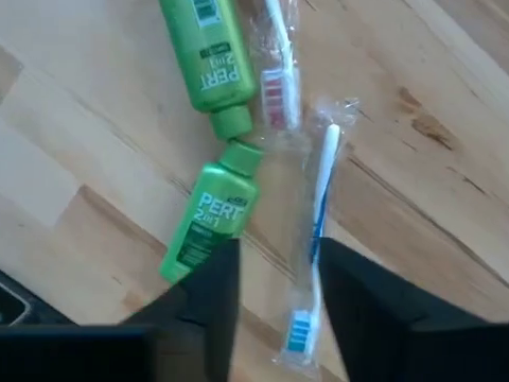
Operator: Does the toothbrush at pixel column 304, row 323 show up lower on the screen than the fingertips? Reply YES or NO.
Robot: YES
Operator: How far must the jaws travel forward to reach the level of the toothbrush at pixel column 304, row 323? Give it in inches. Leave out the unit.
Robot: 3.5
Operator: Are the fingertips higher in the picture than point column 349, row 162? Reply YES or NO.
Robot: NO
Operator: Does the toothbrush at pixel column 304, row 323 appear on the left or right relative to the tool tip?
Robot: right
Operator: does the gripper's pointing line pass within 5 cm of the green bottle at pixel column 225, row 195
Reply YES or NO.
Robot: YES
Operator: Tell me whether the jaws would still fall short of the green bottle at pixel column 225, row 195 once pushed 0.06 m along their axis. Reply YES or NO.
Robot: YES
